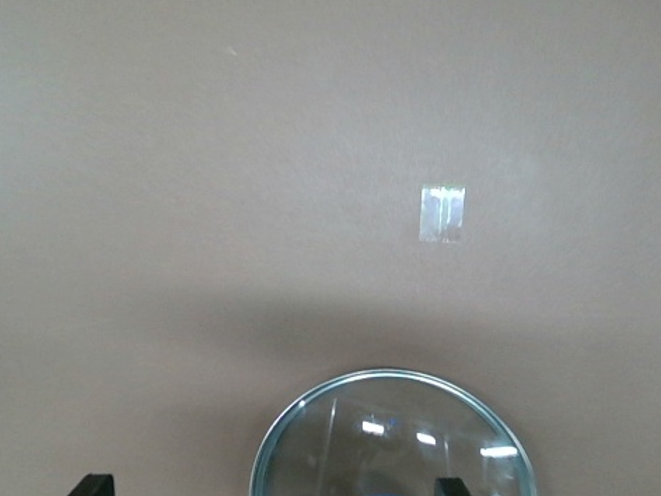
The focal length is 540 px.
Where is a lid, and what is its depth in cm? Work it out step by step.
Pixel: (352, 458)
Edges: (251, 491), (535, 491)
Span in the image = 535 − 251 = 284 px
True span ≈ 17.0 cm
Depth = focal length × true span / span in the image = 540 × 17.0 / 284 = 32.3 cm
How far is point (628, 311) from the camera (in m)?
0.303
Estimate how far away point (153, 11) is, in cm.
32.9
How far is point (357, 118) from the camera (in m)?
0.317
